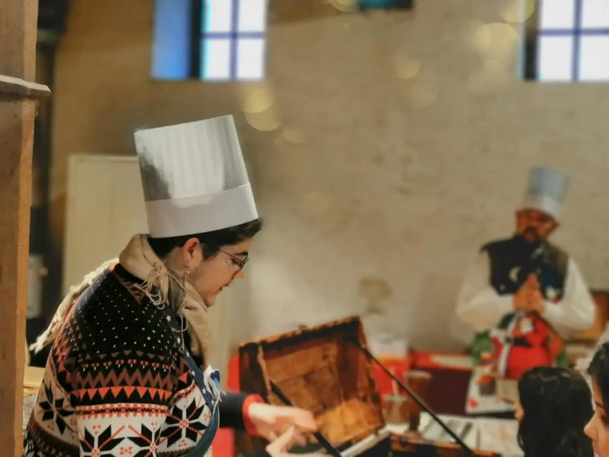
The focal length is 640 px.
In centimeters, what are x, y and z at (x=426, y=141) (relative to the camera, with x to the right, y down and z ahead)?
(35, -25, 186)

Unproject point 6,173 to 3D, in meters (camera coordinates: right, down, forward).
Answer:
(-0.46, -0.08, 0.98)

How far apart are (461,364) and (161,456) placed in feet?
3.44

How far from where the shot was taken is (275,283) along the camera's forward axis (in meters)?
1.81

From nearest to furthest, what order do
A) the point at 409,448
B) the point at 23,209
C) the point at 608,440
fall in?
the point at 23,209, the point at 608,440, the point at 409,448

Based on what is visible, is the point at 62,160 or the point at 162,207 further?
the point at 62,160

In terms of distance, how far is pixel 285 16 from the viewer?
179 cm

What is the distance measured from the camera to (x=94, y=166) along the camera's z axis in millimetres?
1766

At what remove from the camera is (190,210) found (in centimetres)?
114

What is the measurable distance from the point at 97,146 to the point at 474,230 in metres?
1.10

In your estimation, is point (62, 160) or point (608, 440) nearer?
point (608, 440)

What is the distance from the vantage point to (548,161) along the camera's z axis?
181 centimetres

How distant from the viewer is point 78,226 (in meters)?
1.76

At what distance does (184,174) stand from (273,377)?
2.08 ft

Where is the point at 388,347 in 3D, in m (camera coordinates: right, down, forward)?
(0.24, 0.34, 1.82)

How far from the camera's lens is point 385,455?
168 centimetres

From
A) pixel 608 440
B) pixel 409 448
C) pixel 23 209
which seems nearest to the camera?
pixel 23 209

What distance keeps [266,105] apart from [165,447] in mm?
1045

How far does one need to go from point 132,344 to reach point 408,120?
1.16 meters

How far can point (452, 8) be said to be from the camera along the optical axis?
5.90ft

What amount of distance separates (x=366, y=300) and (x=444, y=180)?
413mm

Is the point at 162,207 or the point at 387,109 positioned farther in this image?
the point at 387,109

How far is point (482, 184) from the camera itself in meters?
1.85
